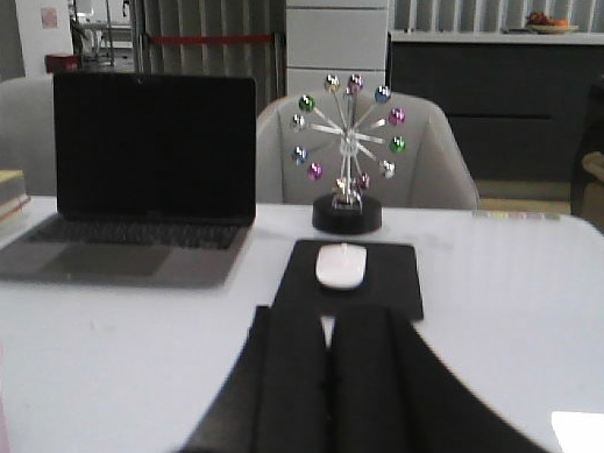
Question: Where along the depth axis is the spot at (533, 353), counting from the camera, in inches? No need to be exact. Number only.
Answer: 21

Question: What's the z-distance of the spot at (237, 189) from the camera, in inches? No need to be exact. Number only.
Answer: 33

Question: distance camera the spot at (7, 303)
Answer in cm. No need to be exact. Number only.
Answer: 64

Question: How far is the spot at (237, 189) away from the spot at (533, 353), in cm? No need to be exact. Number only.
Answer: 47

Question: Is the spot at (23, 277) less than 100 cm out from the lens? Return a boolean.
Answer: True

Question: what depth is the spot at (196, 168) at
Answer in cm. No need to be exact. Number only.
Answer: 85

